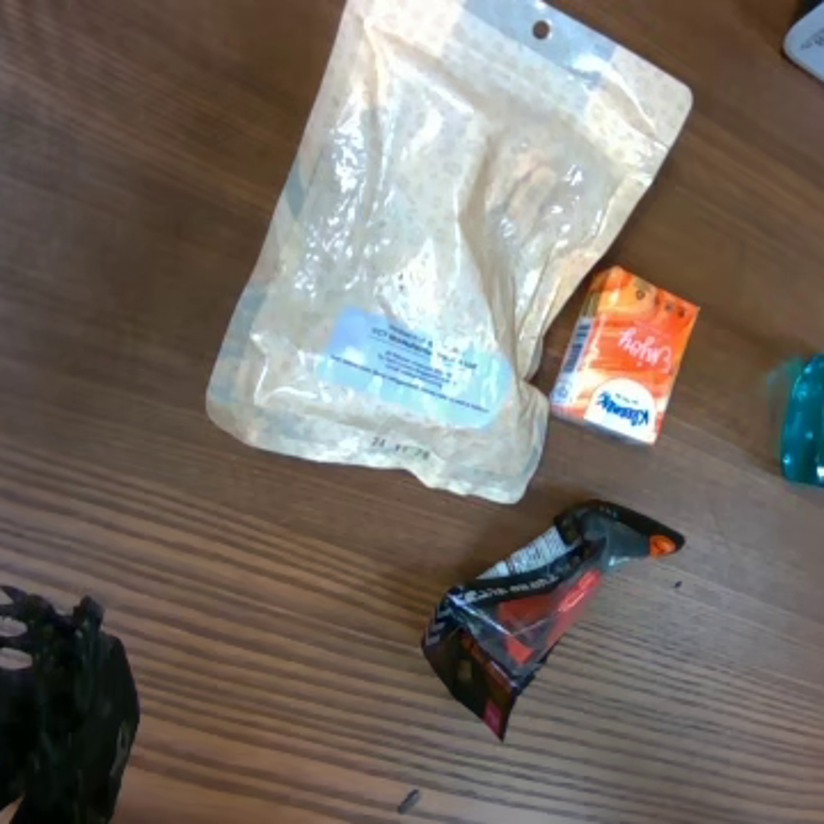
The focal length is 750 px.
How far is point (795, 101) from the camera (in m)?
0.42
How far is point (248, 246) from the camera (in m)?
0.31
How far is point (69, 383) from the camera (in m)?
0.29
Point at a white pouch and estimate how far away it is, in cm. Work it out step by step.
Location: (493, 127)
Edges: (286, 183), (572, 288)
Size in pixels = √((572 - 286)² + (288 - 183)²) = 305 px
Actual size ≈ 13.3 cm
Depth = focal length × actual size / size in pixels = 750 × 13.3 / 305 = 32.7 cm
